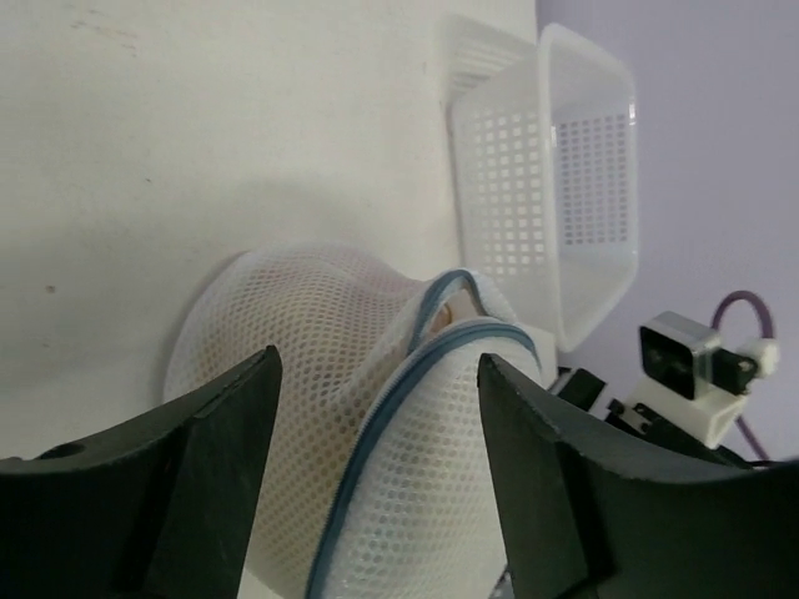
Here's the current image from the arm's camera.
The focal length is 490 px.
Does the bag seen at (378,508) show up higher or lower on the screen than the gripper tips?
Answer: Lower.
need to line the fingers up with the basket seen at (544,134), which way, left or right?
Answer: Right.
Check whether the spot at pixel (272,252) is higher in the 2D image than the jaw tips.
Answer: Yes.
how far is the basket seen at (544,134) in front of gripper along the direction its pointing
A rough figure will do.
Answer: 10in.
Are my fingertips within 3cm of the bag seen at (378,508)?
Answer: No.
